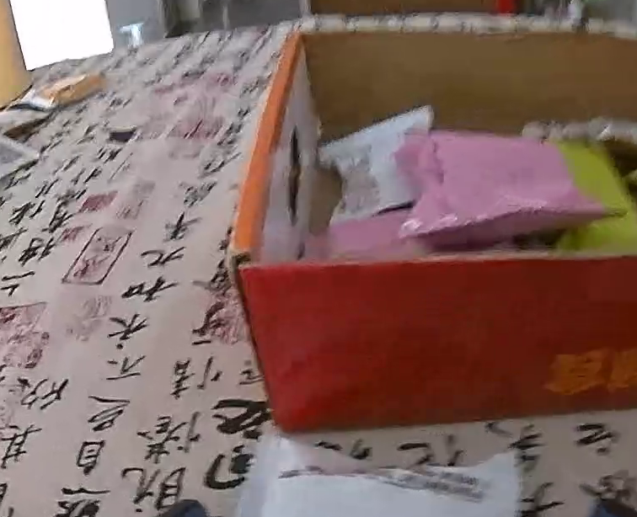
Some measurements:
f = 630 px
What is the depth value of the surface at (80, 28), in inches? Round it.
100 in

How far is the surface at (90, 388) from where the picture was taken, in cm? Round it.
23 cm

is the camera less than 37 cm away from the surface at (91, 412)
Yes

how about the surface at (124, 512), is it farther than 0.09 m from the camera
Yes

